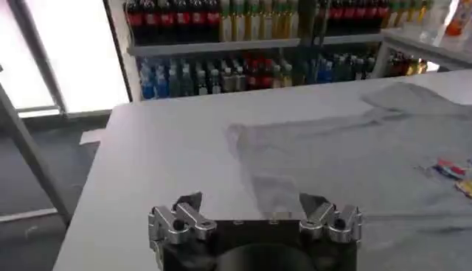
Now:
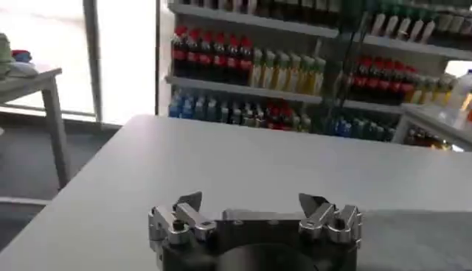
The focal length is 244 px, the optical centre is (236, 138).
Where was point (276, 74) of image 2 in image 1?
[249, 21]
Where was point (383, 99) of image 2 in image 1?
[361, 28]
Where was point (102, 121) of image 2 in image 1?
[67, 111]
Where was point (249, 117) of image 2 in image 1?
[228, 75]
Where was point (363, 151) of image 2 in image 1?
[368, 92]
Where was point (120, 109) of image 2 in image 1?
[84, 94]
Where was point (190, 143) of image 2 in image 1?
[191, 126]
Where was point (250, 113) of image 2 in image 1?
[228, 70]
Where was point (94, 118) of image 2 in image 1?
[57, 111]
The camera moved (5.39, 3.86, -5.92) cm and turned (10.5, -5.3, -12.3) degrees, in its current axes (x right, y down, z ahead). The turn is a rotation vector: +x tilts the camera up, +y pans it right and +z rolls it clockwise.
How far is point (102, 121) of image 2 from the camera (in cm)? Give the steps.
Match in image 1: (67, 111)
Lens distortion: small
Corrected for the turn = (67, 111) rotated by (-10.5, 5.3, 12.3) degrees = (105, 125)
Shift in y = 125 - 121 = 4 px, too small to triangulate
Depth ≈ 205.0 cm
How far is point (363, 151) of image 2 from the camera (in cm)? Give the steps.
Match in image 1: (368, 92)
Lens distortion: small
Corrected for the turn = (368, 92) rotated by (-10.5, 5.3, 12.3) degrees = (400, 169)
Shift in x = 400 - 363 = 37 px
Pixels from centre = 400 - 236 = 164 px
Depth = (focal length × move right - pixels from centre × move ahead) / shift = (244 × 5.39 - 164 × (-5.92)) / 37 = (1315.16 - (-970.88)) / 37 = 2286.04 / 37 = 61.8 cm
